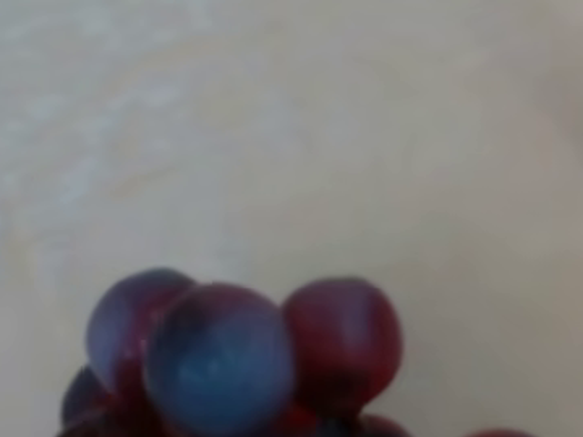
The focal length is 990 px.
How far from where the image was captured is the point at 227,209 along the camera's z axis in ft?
1.222

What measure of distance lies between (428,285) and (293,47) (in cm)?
12.7

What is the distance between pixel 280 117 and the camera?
0.397m

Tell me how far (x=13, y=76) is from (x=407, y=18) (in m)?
0.162

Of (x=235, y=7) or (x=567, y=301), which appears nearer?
(x=567, y=301)

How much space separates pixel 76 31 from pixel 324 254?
154mm

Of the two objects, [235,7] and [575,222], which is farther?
[235,7]

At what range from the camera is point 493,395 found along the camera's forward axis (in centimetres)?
32.1

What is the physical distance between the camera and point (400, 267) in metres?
0.352

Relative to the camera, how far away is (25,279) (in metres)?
0.360

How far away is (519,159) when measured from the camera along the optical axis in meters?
0.377

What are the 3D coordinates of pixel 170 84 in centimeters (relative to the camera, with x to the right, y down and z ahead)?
(-4.8, -5.3, 41.0)

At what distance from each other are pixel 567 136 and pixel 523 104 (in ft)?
0.075

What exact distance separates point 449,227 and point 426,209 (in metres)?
0.011

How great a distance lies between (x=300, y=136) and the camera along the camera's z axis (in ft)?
1.281

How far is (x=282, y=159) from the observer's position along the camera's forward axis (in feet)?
1.262

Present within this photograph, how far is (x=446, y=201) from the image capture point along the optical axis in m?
0.367

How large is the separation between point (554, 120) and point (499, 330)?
0.098 meters

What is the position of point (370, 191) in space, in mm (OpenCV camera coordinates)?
(29, -10, 373)

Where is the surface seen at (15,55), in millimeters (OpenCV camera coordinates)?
(-112, -66, 425)
